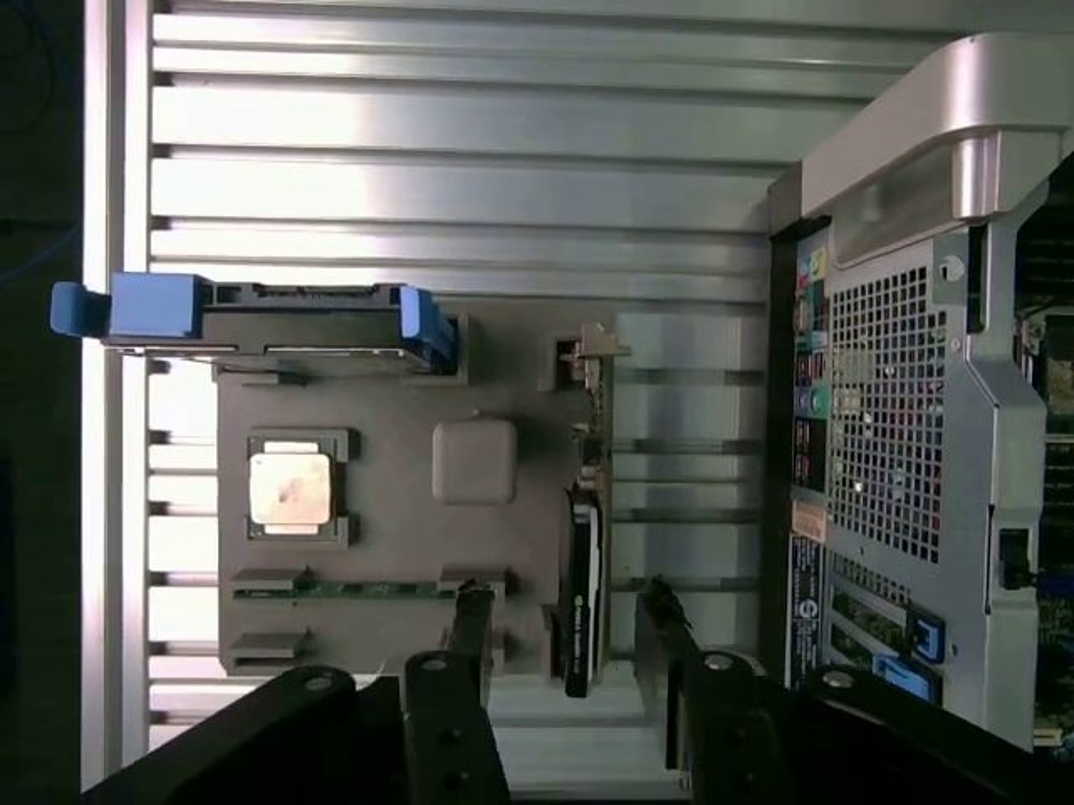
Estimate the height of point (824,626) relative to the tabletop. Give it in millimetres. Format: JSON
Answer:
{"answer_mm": 16}
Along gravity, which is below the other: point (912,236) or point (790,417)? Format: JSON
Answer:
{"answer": "point (790,417)"}
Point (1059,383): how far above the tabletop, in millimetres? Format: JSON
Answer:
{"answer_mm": 17}
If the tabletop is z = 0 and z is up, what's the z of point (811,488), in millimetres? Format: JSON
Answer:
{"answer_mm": 38}
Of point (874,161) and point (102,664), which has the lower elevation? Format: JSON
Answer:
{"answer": "point (102,664)"}
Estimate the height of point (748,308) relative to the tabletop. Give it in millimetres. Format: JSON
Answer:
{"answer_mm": 0}
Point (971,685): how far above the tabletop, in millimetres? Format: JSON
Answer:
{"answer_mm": 159}
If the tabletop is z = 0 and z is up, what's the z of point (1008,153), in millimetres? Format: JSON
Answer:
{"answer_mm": 163}
